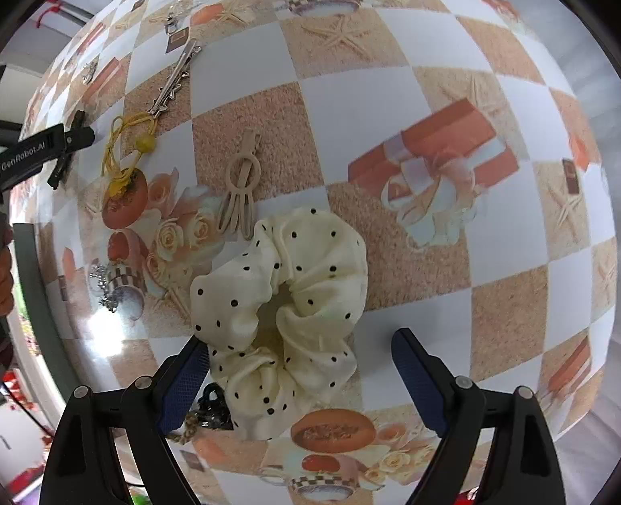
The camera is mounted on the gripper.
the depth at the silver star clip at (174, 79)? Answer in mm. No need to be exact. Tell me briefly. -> Around 118 mm.
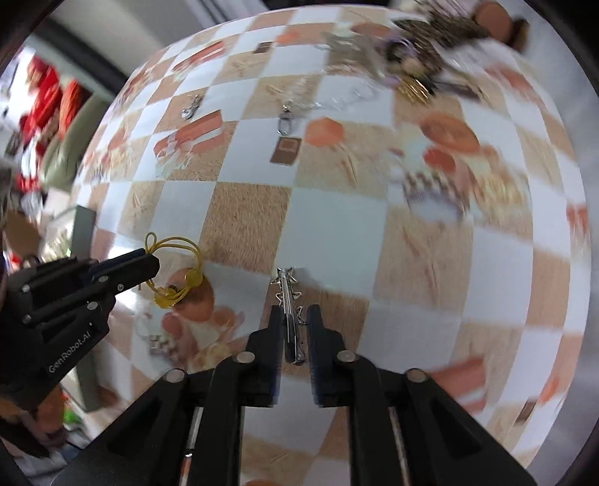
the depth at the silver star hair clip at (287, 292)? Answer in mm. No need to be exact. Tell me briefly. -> Around 136 mm.
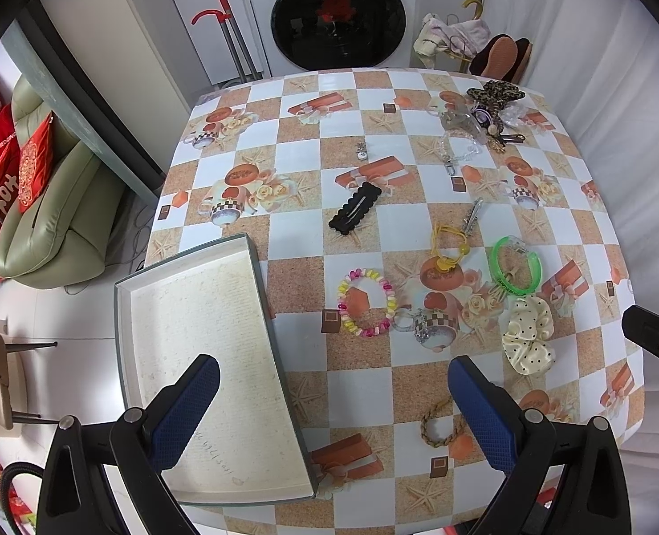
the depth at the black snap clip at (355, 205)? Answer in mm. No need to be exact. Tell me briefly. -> Around 331 mm.
